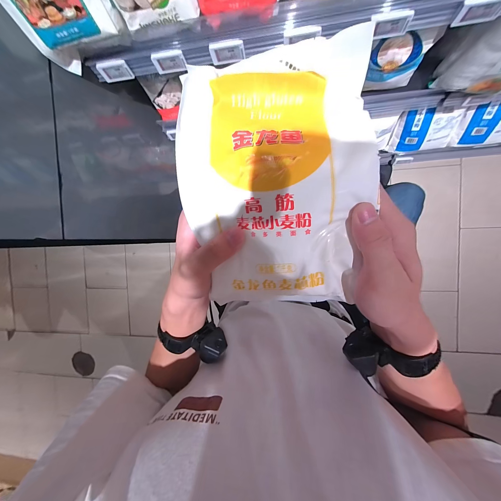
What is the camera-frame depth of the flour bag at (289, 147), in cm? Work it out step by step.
Opposite edges: (277, 46), (277, 299)
Real span parallel to the image plane ~ 23.0 cm
Apparent span = 299 - 46 = 253 px
Focal length ~ 220 px
Depth = focal length * real span / apparent span = 220 * 23.0 / 253 = 20.0 cm
